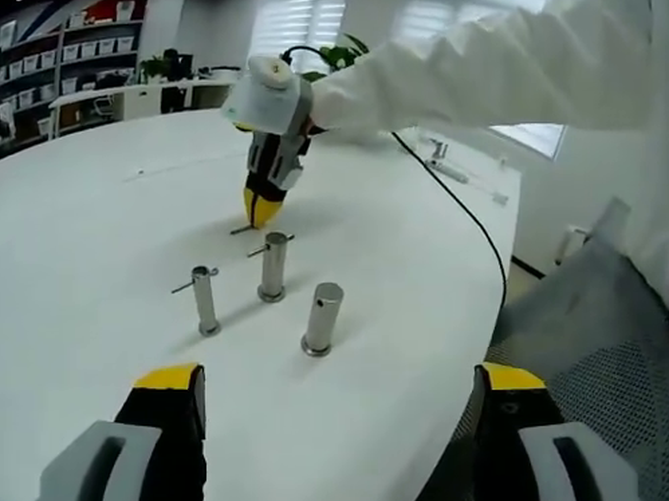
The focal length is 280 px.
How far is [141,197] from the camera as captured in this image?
35.7 centimetres

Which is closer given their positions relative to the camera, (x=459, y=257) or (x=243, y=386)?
(x=243, y=386)

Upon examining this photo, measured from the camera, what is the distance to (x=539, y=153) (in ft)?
5.611

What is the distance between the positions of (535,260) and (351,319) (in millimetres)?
2402

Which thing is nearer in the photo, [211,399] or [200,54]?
[211,399]

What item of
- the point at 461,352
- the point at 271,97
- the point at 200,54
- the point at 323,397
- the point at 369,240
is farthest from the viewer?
the point at 200,54

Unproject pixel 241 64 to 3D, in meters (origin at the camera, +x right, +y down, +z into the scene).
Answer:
(-1.404, -2.803, 3.461)

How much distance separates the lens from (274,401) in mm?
180

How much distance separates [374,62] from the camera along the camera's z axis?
246mm

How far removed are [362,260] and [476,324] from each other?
15.8cm

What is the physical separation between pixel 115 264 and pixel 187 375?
238 mm

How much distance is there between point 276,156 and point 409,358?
249 millimetres

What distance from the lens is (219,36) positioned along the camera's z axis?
140.29 inches

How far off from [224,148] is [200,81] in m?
2.881

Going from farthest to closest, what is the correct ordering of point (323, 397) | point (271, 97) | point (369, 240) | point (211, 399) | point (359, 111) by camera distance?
point (369, 240) → point (359, 111) → point (271, 97) → point (323, 397) → point (211, 399)

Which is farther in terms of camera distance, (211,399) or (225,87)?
(225,87)

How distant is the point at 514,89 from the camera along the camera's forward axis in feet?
0.680

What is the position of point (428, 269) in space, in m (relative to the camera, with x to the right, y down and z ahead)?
(0.123, 0.026, 0.357)

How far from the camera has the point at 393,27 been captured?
2.058 m

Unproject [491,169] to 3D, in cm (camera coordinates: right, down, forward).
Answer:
(74.9, -38.4, 116.8)

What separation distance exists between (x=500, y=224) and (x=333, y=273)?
0.469 m

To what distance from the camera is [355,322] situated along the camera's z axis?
0.261 m

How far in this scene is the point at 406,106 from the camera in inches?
10.43
